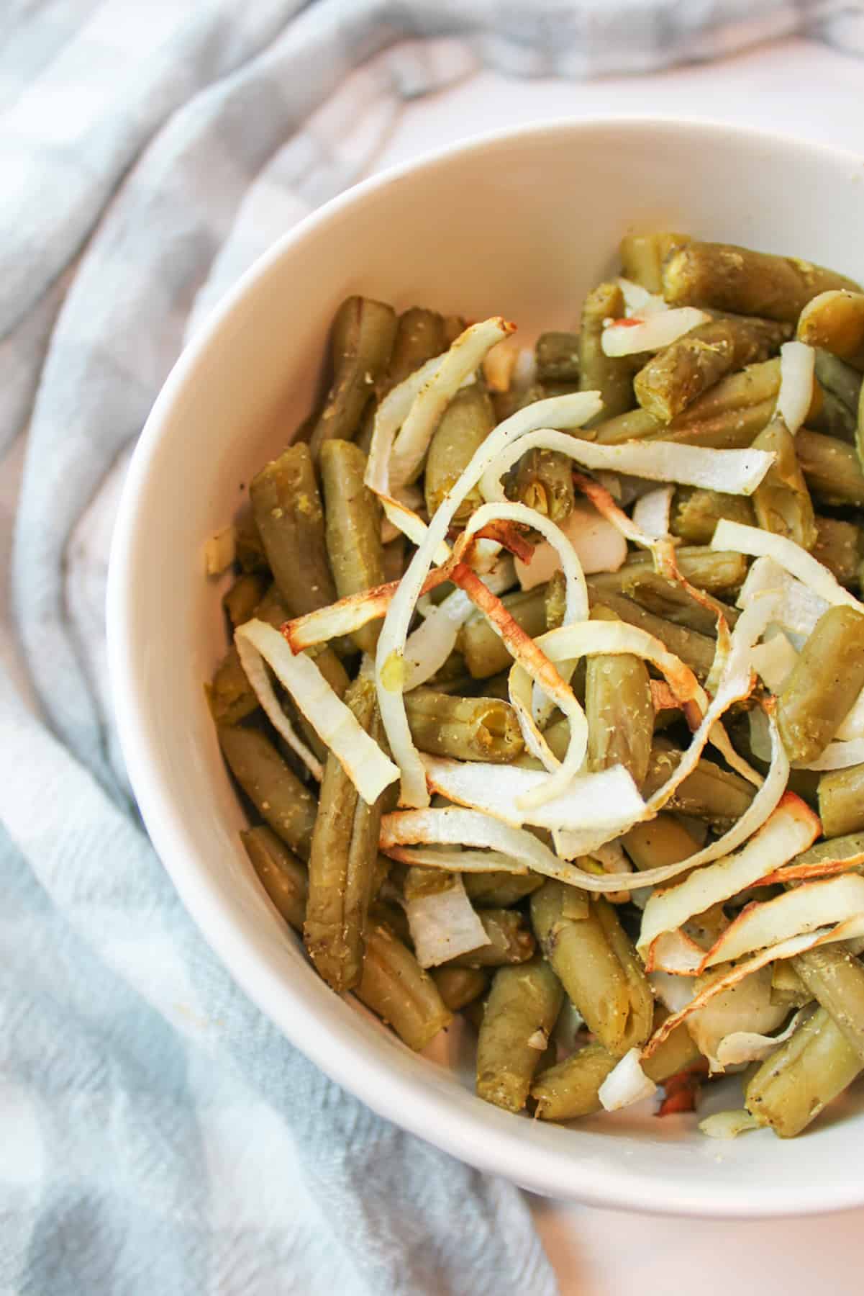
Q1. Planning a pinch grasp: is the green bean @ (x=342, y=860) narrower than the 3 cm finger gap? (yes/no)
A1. yes

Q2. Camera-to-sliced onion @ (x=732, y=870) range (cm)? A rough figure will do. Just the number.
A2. 28

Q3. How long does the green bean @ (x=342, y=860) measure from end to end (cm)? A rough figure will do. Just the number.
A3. 5

